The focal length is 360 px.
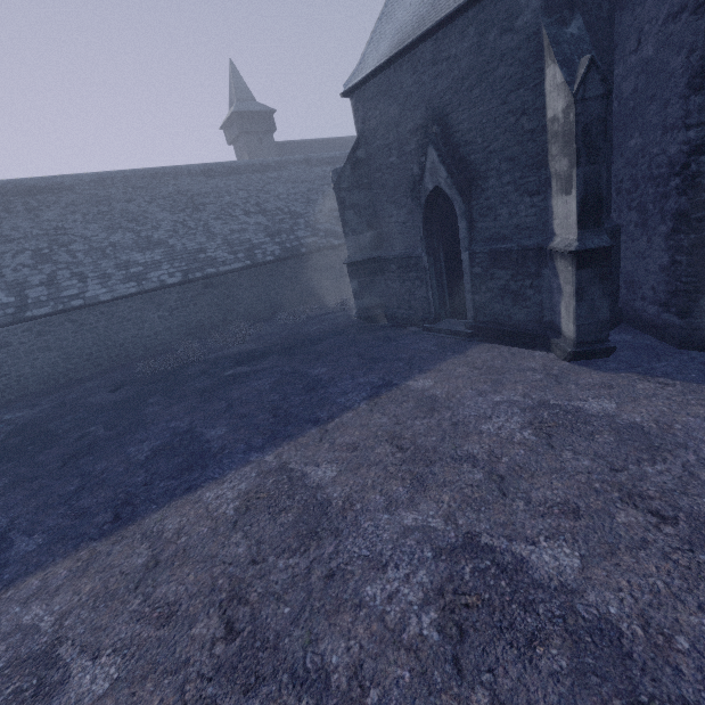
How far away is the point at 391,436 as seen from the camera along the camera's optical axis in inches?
254

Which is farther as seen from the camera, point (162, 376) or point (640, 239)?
point (162, 376)

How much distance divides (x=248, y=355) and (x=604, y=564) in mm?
11762

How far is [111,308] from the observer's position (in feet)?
51.6

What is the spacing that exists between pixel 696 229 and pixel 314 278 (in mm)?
16623

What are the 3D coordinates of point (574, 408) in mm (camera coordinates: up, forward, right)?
(-938, 6121, 3755)

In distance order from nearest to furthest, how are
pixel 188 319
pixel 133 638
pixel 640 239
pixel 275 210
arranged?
1. pixel 133 638
2. pixel 640 239
3. pixel 188 319
4. pixel 275 210

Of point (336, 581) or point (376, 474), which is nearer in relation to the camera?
point (336, 581)

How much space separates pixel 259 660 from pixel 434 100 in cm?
1140

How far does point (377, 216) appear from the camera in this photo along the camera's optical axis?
41.2ft

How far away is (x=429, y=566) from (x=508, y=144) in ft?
28.2

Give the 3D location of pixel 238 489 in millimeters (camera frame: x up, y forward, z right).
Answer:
(-2215, 5959, -1845)

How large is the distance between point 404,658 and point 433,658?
0.80ft

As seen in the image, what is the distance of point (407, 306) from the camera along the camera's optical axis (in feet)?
41.1

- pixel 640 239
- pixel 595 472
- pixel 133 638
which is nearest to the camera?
pixel 133 638

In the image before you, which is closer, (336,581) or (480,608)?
(480,608)

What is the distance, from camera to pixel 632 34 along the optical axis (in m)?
7.14

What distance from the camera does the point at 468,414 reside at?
261 inches

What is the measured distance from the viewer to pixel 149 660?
3.65m

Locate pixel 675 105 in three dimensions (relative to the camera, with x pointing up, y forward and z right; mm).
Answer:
(4386, 6357, 5738)

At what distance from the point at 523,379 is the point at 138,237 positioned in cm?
1835

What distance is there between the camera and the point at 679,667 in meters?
2.74

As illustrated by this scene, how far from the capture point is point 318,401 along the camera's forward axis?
846cm
